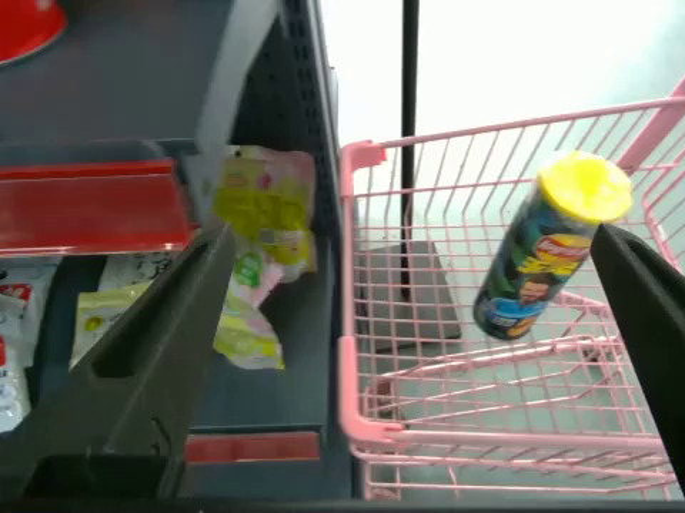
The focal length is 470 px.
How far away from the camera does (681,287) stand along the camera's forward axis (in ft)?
0.30

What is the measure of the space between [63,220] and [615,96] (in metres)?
1.86

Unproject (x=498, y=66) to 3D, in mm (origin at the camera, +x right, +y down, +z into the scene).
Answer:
(602, -736, 1758)

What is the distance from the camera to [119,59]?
0.637 ft

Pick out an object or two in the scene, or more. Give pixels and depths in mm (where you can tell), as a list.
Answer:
- yellow lid [585, 185]: 304 mm
- pink wire cart [346, 356]

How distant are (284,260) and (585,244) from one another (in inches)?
13.58

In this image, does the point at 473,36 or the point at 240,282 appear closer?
the point at 240,282

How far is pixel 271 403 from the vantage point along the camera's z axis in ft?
1.67

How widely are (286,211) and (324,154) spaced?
86 mm

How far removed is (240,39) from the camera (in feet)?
0.77

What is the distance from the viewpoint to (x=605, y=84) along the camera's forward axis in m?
1.64

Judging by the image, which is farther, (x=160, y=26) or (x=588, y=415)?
(x=588, y=415)

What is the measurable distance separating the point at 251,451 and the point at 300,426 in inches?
2.28

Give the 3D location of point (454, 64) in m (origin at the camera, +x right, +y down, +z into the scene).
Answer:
(0.434, -0.746, 1.783)

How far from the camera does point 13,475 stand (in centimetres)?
6.3

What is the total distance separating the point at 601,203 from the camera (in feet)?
0.96

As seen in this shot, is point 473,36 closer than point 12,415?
No

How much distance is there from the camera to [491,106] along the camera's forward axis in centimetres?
161.6
